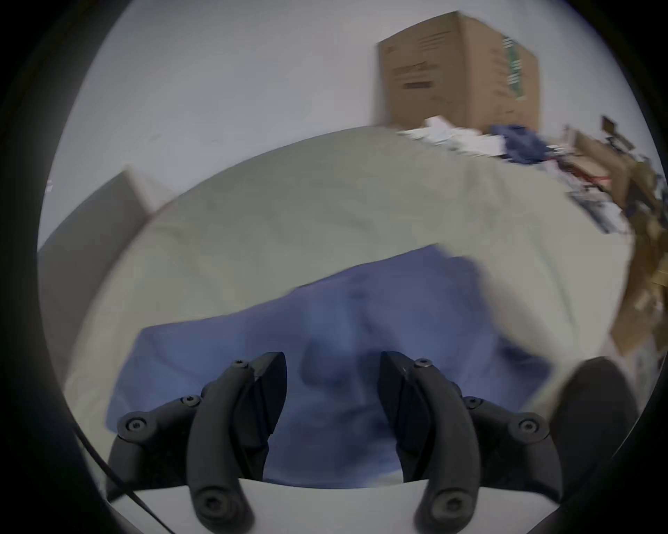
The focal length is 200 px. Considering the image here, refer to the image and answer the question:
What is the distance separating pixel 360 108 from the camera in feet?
2.707

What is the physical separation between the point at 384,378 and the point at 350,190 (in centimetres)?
31.5

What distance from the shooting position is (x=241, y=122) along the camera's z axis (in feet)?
2.457

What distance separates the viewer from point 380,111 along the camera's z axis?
33.39 inches

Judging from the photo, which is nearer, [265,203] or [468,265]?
[468,265]

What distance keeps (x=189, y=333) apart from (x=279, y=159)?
724 mm

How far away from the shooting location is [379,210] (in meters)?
0.277

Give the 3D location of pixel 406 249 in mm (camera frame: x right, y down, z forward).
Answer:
(81, -21, 214)

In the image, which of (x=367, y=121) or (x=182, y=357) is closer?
(x=182, y=357)

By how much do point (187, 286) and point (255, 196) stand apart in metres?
0.275

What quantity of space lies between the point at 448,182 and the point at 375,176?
0.144m

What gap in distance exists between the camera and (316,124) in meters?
0.851

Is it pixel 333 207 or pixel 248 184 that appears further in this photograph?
pixel 248 184

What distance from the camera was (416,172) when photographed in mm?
347

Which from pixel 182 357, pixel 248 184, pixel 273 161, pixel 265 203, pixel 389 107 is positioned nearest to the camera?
pixel 182 357

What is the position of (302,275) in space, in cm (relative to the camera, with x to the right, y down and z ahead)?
(-3.7, 0.9, 22.1)

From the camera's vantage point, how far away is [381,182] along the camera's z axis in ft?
1.122

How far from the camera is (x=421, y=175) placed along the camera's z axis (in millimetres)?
336

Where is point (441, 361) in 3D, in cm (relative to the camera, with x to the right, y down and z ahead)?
(7.9, 6.9, 12.1)

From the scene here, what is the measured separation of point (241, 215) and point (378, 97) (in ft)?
3.286

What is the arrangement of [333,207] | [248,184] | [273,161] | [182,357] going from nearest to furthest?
1. [182,357]
2. [333,207]
3. [248,184]
4. [273,161]

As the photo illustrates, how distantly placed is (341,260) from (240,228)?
22.6 centimetres

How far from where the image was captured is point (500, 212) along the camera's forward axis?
22.0 cm
